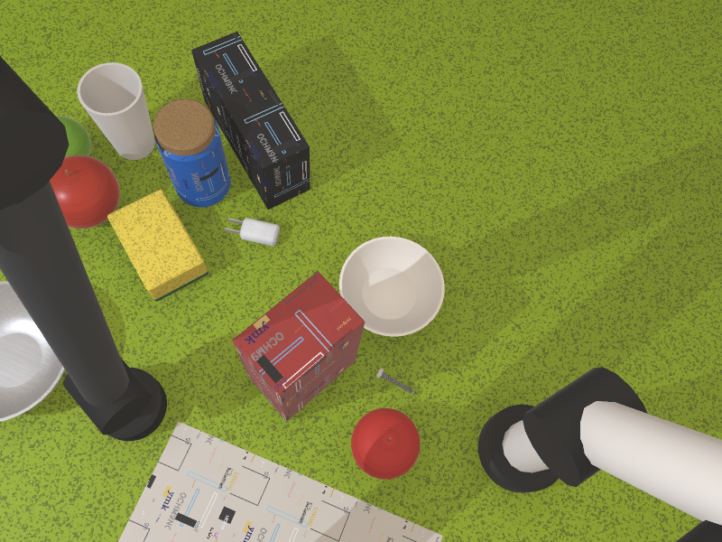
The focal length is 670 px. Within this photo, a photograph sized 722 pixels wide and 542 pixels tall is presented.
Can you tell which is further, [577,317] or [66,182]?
[577,317]

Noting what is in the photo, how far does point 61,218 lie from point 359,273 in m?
0.440

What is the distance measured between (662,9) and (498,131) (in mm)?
325

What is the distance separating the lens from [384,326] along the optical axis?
74.4cm

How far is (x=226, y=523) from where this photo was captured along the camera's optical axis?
674mm

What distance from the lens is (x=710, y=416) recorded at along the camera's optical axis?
745 mm

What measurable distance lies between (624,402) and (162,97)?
642 millimetres

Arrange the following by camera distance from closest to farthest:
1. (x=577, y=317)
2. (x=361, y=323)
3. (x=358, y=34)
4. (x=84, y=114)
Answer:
1. (x=361, y=323)
2. (x=577, y=317)
3. (x=84, y=114)
4. (x=358, y=34)

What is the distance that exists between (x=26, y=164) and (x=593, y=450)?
411 millimetres

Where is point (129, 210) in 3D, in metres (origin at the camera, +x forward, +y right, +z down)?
(0.743, -0.255, -0.066)

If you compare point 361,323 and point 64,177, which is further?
point 64,177

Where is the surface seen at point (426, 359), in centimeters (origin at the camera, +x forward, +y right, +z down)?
(74.7, 7.3, 9.8)

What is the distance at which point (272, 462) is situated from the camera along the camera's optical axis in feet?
2.289

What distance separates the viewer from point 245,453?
0.699 m

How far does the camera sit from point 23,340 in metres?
0.722

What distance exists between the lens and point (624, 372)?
0.756 metres

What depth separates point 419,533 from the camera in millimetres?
683
